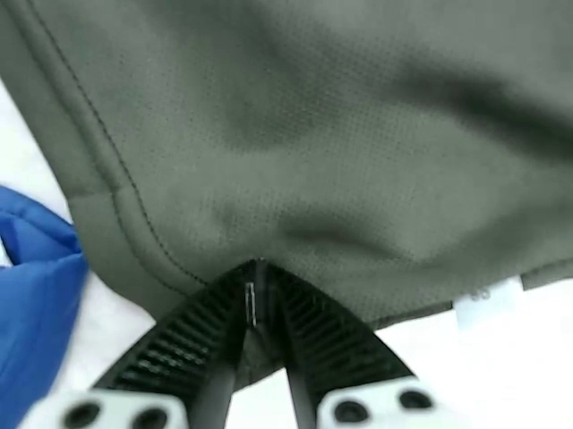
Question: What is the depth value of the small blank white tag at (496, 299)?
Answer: 11.9 cm

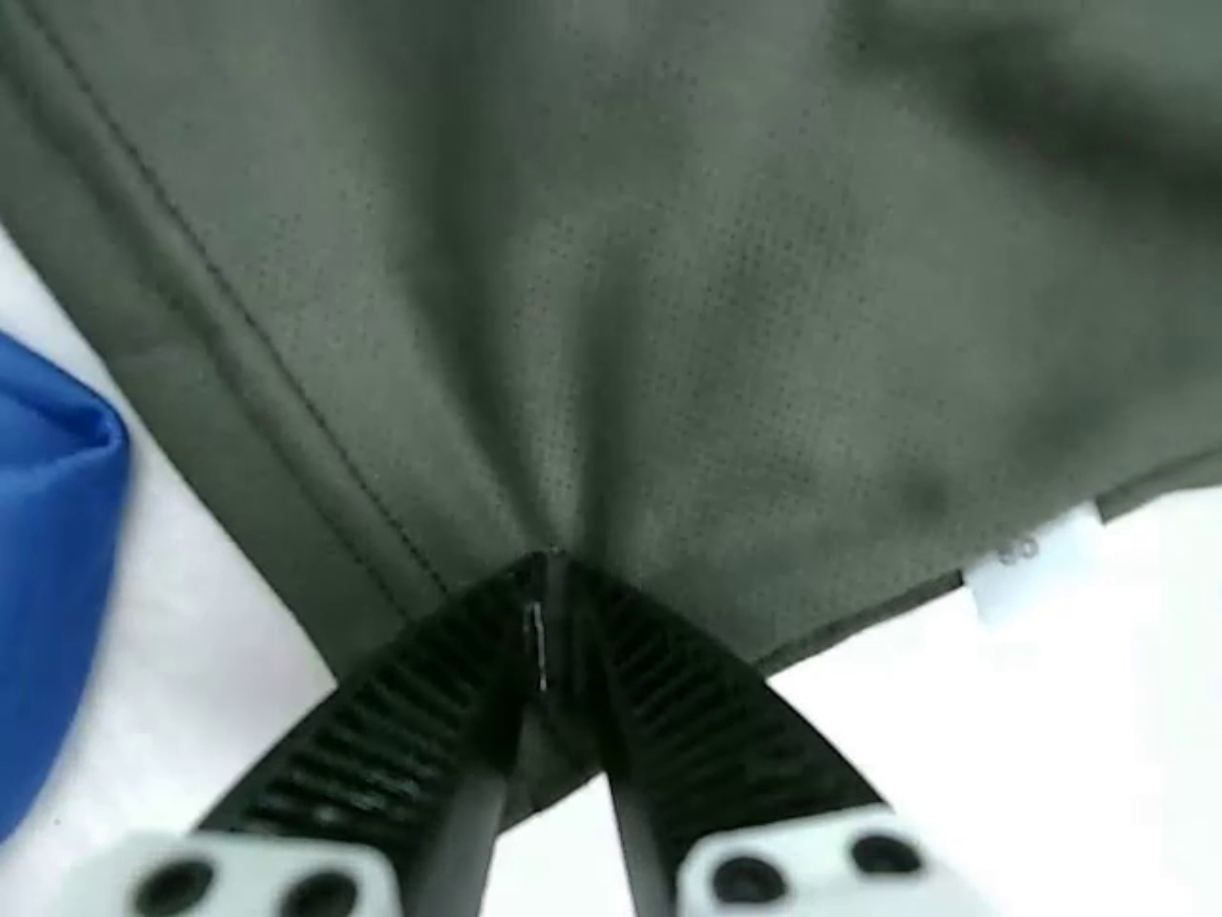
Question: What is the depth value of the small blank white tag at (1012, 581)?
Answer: 12.2 cm

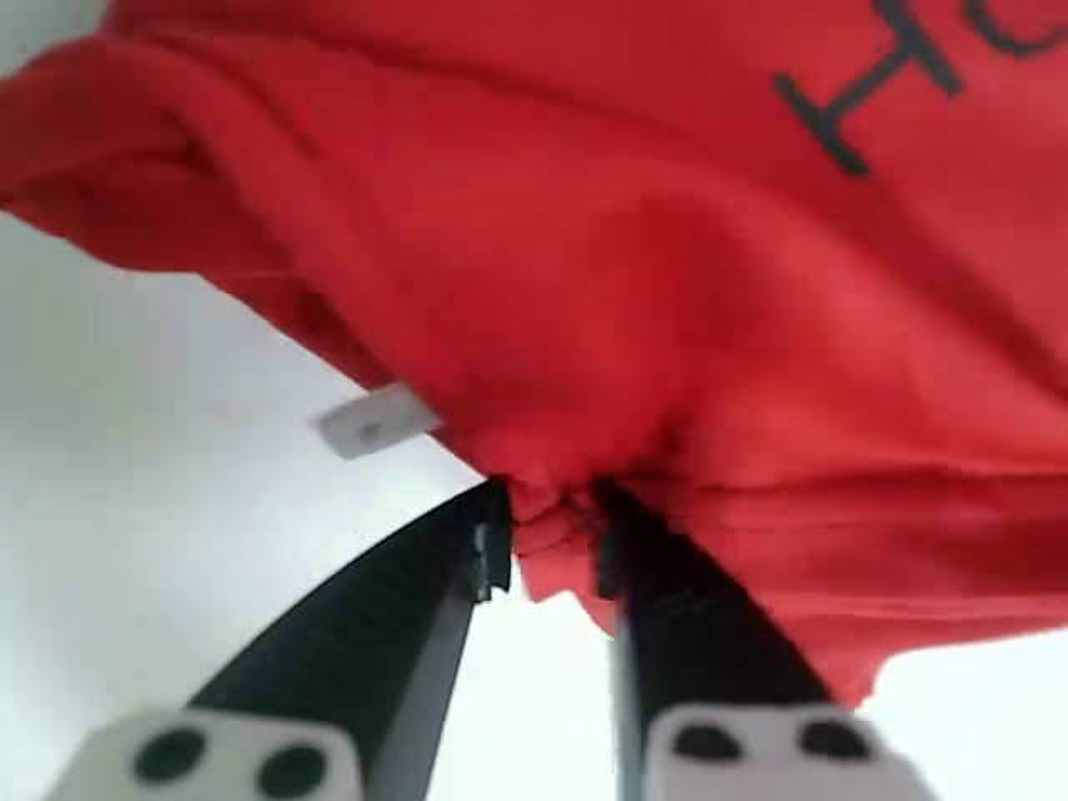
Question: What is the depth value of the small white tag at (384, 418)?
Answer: 13.1 cm

